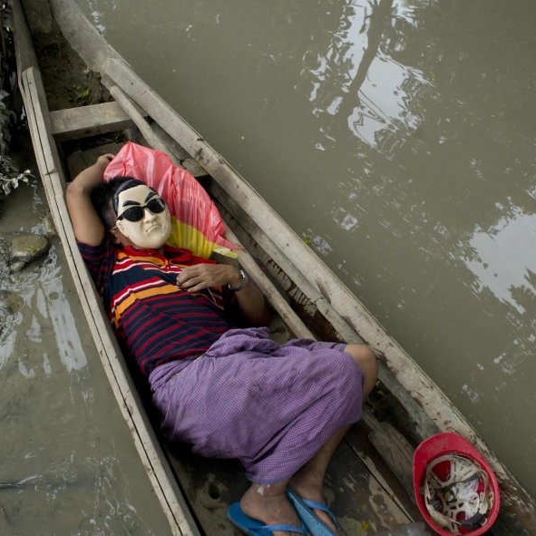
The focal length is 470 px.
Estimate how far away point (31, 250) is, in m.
2.771
